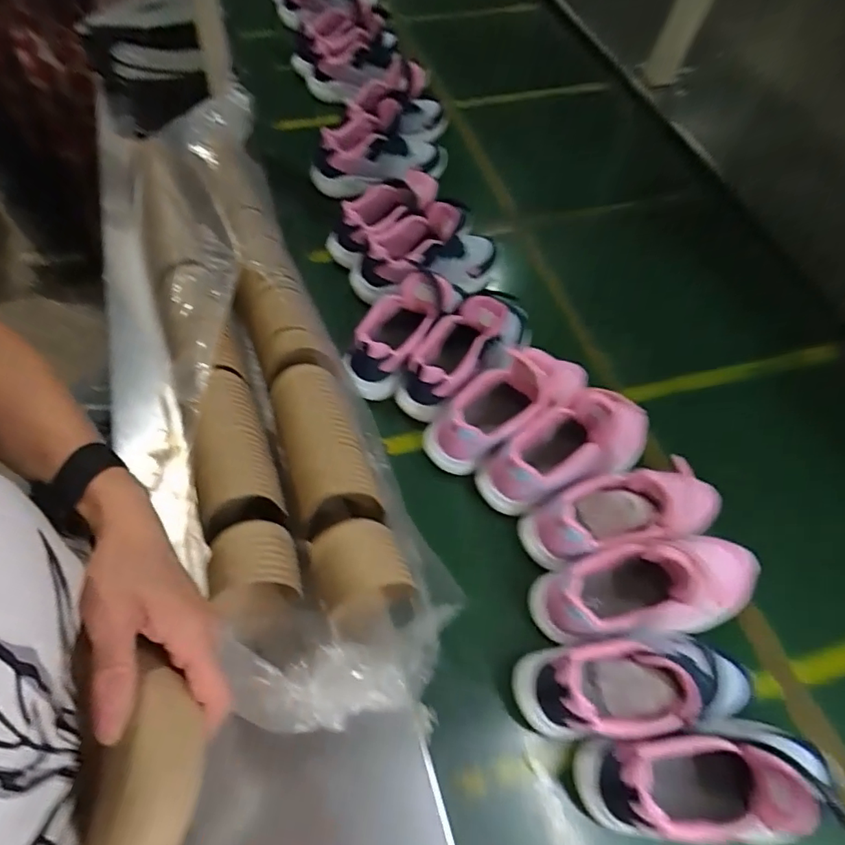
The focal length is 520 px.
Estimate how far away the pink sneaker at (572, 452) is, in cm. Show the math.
Opposite edges: (486, 502), (642, 409)
True size across the line of sight: about 20.7 cm
Apparent size = sqrt((642 - 486)^2 + (502 - 409)^2) = 182 px
Distance = focal length * true size / apparent size = 520 * 20.7 / 182 = 59.1 cm
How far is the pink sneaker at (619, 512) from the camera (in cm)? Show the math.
Opposite edges: (518, 535), (715, 488)
True size across the line of sight: about 22.2 cm
Apparent size = sqrt((715 - 518)^2 + (535 - 488)^2) = 203 px
Distance = focal length * true size / apparent size = 520 * 22.2 / 203 = 56.9 cm
